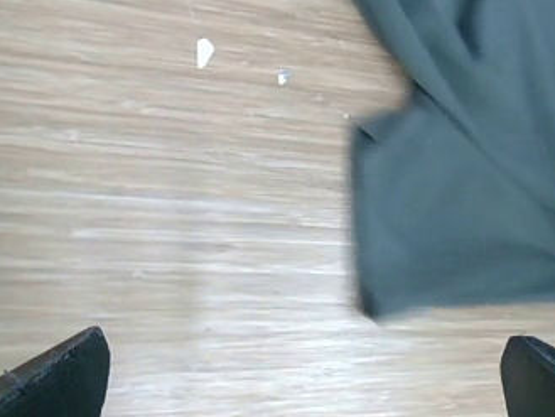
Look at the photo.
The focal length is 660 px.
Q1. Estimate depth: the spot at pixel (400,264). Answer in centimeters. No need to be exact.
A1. 41 cm

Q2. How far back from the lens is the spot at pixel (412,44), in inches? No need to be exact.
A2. 17 in

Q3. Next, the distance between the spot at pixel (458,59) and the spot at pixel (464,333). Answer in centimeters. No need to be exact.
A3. 18 cm

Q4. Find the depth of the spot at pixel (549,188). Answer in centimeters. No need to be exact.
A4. 44 cm

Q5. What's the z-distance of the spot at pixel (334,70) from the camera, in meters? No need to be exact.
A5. 0.41 m

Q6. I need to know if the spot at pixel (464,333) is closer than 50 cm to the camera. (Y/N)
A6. Y

